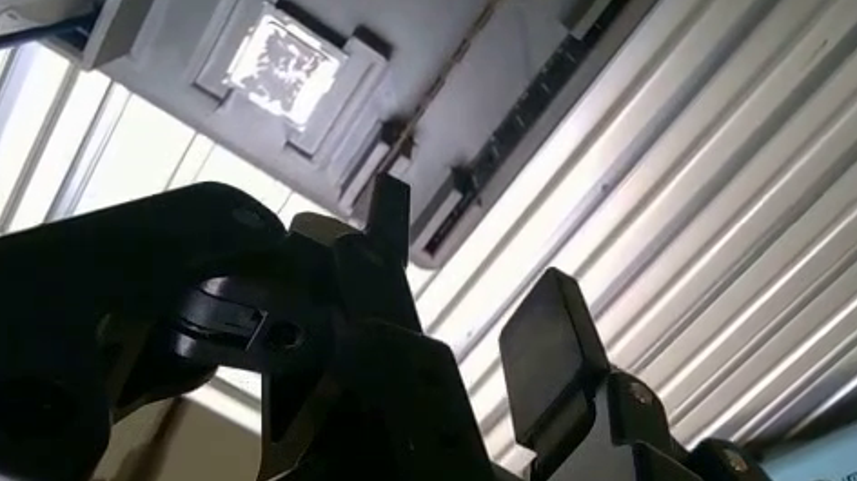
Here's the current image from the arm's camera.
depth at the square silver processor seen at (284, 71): 28.0 cm
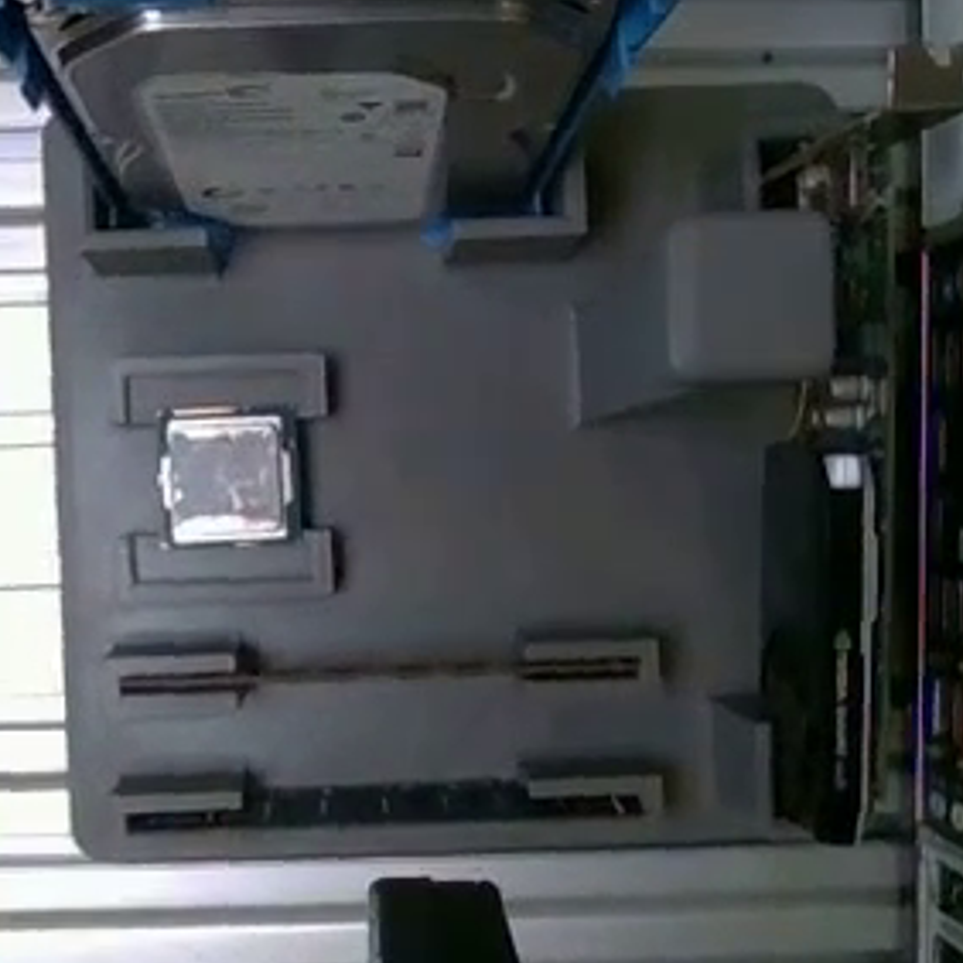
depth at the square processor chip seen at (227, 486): 35.5 cm
